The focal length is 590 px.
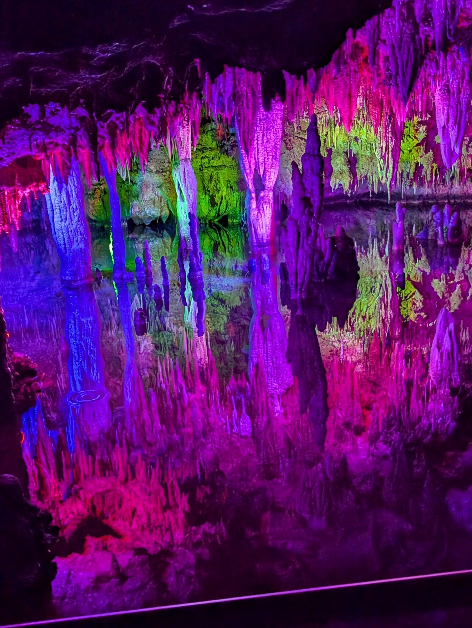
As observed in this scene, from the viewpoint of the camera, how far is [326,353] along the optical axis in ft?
9.82

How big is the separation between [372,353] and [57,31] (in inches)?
79.6

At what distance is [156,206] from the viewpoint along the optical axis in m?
10.3

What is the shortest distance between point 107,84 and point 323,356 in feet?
5.37

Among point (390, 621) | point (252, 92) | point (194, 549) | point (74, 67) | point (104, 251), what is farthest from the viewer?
point (104, 251)

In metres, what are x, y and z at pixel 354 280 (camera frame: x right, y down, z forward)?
(1.06, -0.29, 5.23)

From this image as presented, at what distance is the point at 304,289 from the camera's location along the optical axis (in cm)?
529

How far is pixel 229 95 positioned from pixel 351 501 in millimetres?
2096

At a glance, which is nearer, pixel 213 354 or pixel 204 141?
pixel 213 354

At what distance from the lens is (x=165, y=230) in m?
10.3

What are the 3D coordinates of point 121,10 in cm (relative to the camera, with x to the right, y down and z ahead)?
(-29, -78, 154)

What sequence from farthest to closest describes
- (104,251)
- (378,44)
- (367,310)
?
(104,251)
(367,310)
(378,44)

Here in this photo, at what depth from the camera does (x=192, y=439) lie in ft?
6.85

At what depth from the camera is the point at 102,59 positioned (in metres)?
1.71

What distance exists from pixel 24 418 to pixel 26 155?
5.72 ft

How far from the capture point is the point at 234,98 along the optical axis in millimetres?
2889

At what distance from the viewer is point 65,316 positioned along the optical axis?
175 inches

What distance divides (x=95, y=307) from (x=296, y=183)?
7.34ft

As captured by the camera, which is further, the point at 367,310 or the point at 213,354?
the point at 367,310

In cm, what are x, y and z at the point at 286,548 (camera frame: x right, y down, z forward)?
(12, 57, 141)

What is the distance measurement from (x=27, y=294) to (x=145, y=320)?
193cm

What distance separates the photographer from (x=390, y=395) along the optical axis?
237 centimetres

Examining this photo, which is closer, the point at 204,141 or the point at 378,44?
the point at 378,44
